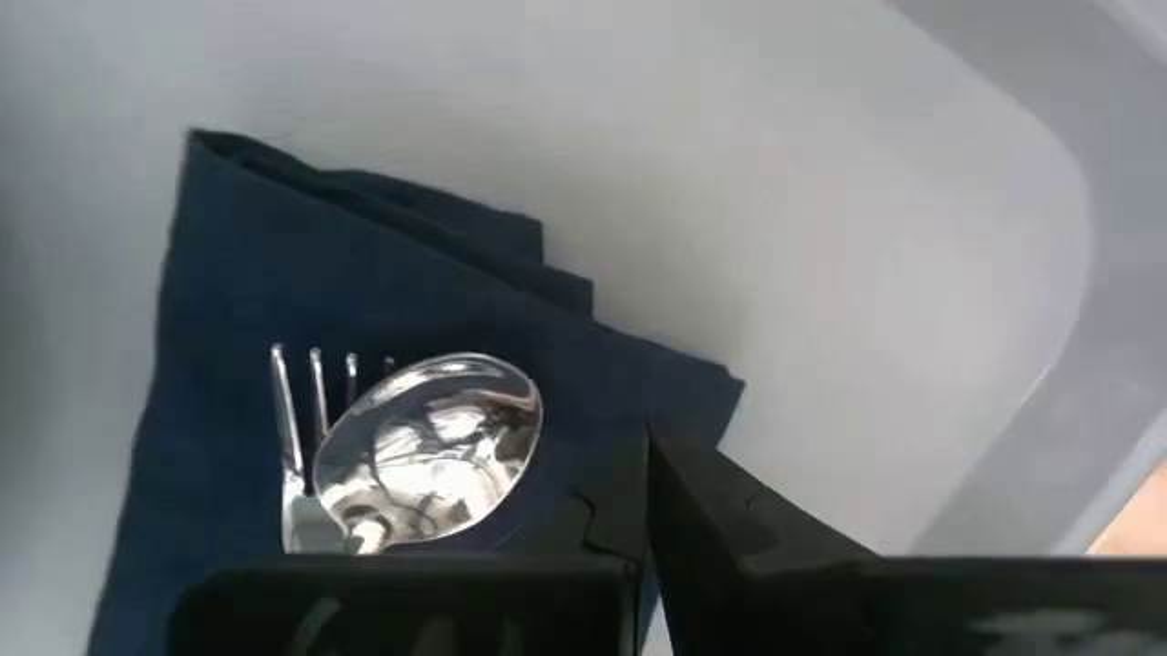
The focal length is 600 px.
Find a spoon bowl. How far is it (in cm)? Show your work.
Location: (433, 438)
Opposite edges: (335, 520), (530, 379)
Size in pixels = √((530 − 335)² + (520 − 379)²) = 241 px
True size ≈ 4.8 cm
Depth = focal length × true size / size in pixels = 600 × 4.8 / 241 = 12.0 cm
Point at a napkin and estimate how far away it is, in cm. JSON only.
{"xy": [274, 274], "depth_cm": 11.6}
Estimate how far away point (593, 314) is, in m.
0.131
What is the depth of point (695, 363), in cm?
13.2
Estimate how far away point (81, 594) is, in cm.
13.7
